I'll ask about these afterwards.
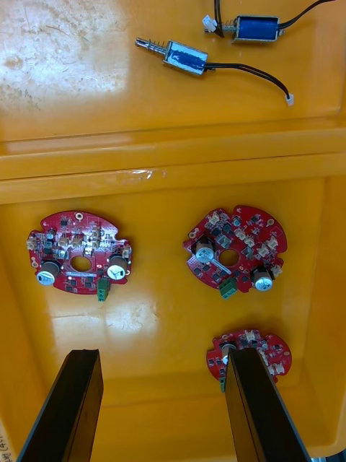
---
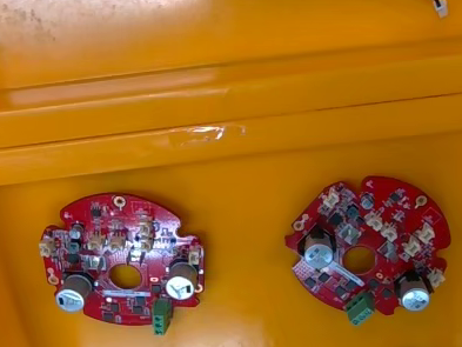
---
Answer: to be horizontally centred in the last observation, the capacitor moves right.
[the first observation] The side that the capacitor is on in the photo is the left.
